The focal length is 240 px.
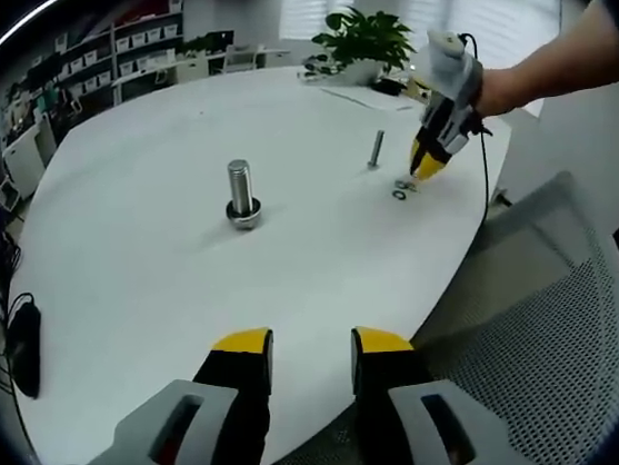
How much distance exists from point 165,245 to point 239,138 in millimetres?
248

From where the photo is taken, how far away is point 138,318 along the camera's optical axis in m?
0.153

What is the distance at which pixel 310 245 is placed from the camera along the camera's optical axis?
22.8cm

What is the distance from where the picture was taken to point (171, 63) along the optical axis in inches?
77.01

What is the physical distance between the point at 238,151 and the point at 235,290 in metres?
0.241

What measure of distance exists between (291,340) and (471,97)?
308 mm

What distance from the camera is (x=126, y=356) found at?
12.8cm

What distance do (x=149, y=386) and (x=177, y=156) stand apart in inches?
13.26

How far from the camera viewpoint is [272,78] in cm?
80.6

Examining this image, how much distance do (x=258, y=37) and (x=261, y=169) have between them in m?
4.187

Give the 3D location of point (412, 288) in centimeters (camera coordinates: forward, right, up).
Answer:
(20.0, 9.6, -5.3)

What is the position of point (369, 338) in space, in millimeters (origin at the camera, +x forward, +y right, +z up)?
(100, 28, -50)

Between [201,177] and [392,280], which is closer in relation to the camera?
[392,280]

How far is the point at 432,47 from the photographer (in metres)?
0.158

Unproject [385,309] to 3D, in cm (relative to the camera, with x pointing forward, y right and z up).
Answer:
(18.5, 6.4, -6.6)

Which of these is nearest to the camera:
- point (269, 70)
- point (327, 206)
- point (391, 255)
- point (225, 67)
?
point (391, 255)

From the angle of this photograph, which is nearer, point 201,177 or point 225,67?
point 201,177

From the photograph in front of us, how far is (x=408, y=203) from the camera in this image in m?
0.287

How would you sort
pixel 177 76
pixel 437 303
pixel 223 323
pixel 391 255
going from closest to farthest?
pixel 223 323
pixel 437 303
pixel 391 255
pixel 177 76

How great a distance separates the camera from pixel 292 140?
38.1cm

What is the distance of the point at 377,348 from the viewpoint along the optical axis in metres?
0.091
